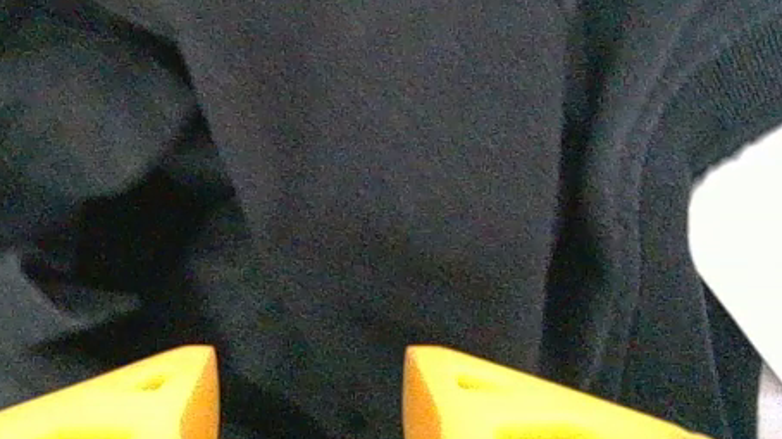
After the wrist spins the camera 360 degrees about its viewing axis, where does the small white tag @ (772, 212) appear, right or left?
right
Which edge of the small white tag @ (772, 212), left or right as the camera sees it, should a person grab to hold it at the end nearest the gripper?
left
